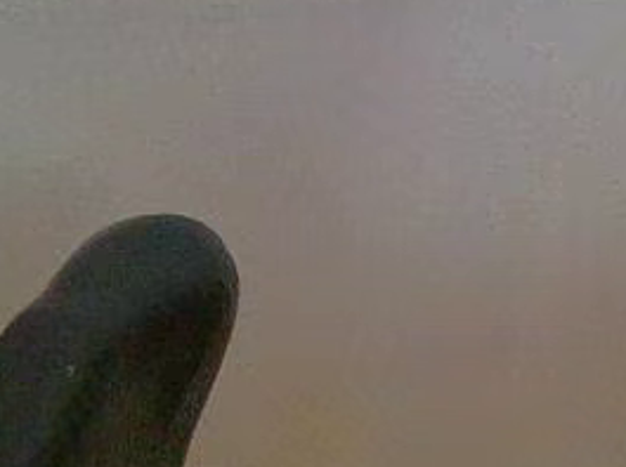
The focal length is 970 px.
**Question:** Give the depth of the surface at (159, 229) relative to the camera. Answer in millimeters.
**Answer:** about 98 millimetres

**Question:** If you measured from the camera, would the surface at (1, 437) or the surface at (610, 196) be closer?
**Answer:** the surface at (1, 437)

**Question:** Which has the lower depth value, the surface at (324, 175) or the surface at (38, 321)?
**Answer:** the surface at (38, 321)

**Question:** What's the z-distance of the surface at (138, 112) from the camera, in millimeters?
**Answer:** about 325 millimetres

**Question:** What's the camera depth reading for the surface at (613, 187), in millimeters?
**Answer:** about 368 millimetres

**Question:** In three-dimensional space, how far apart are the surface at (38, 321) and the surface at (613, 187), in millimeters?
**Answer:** about 321 millimetres

